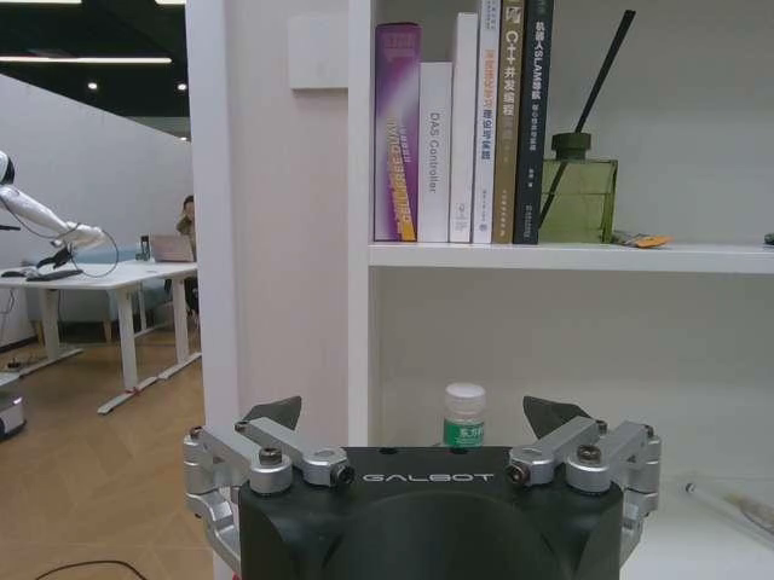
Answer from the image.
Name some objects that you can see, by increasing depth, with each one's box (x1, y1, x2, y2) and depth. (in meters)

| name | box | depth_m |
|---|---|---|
| book | [514, 0, 554, 244] | 0.426 |
| book | [450, 13, 478, 243] | 0.428 |
| book | [492, 0, 525, 244] | 0.437 |
| book | [374, 23, 421, 242] | 0.439 |
| book | [418, 62, 452, 243] | 0.444 |
| book | [473, 0, 502, 244] | 0.452 |
| white pill bottle | [443, 383, 486, 448] | 0.454 |
| green glass diffuser bottle | [539, 133, 618, 243] | 0.506 |
| white box | [288, 12, 348, 89] | 0.610 |
| white desk | [0, 261, 201, 414] | 2.810 |
| laptop | [150, 234, 194, 262] | 3.906 |

